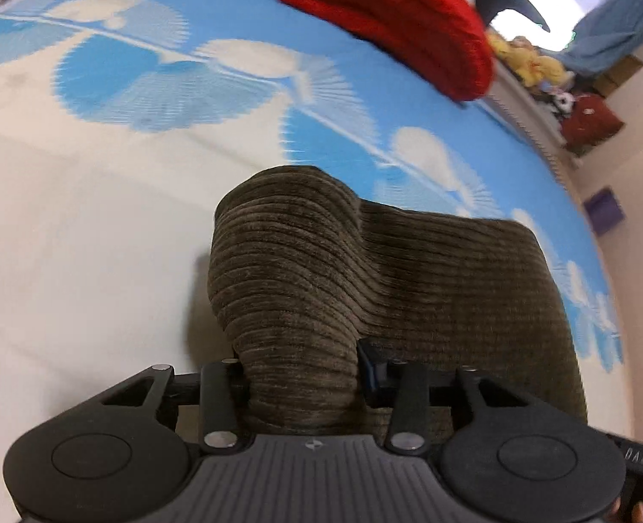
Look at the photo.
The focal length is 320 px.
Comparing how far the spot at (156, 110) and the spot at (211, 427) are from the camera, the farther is the spot at (156, 110).
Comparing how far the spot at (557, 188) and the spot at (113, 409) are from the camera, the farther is the spot at (557, 188).
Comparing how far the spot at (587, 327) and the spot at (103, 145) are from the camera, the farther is the spot at (587, 327).
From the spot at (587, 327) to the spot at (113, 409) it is 931 mm.
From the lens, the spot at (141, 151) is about 224 mm away.
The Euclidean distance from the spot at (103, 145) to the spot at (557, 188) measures 1412 mm.
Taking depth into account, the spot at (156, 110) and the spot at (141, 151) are 58 mm apart.
